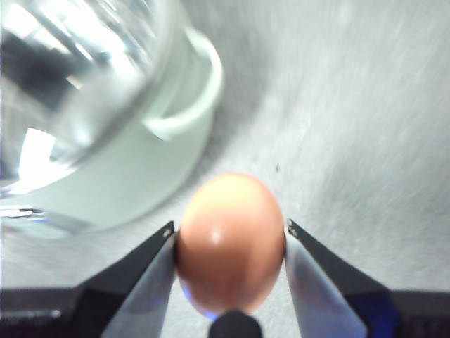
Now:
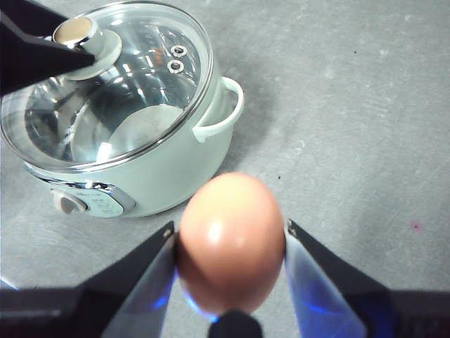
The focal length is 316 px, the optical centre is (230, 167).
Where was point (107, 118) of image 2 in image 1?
[44, 93]
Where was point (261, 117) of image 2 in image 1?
[253, 81]
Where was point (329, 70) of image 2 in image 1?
[344, 9]
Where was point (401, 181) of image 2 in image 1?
[441, 171]
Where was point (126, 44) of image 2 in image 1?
out of view
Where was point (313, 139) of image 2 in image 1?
[322, 112]
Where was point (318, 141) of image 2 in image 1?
[330, 115]
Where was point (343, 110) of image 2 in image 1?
[363, 69]
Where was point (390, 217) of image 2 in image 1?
[425, 222]
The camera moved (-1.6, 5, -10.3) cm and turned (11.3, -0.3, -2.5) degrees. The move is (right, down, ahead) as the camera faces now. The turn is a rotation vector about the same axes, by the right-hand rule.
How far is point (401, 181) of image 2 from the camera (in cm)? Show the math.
Match in image 1: (441, 171)
Lens distortion: small
With the camera's turn undone = (441, 171) rotated by (-11.3, 0.3, 2.5) degrees = (447, 244)
Disparity in y = 244 - 181 = 63 px
Pixels from centre = 244 - 167 = 77 px
Depth = (focal length * move down - pixels from centre * move ahead) / disparity = (316 * 5 - 77 * (-10.3)) / 63 = (1580 - (-793.1)) / 63 = 2373.1 / 63 = 37.7 cm
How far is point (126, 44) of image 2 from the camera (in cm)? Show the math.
Match in image 1: out of view, so can't triangulate
Depth ~ 39.5 cm
